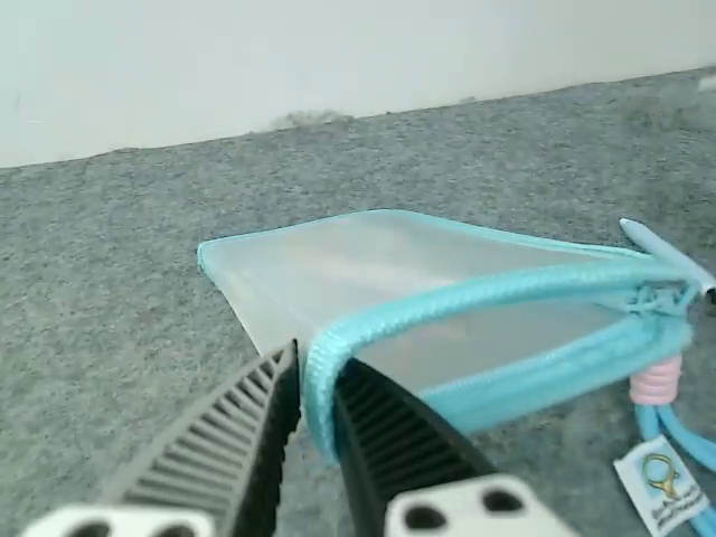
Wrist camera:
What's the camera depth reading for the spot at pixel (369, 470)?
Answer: 87 mm
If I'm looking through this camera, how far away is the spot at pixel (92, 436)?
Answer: 231 mm
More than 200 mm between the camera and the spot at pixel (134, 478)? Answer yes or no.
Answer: no
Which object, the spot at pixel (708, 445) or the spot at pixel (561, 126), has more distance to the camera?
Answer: the spot at pixel (561, 126)
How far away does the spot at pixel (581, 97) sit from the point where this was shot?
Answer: 444 mm
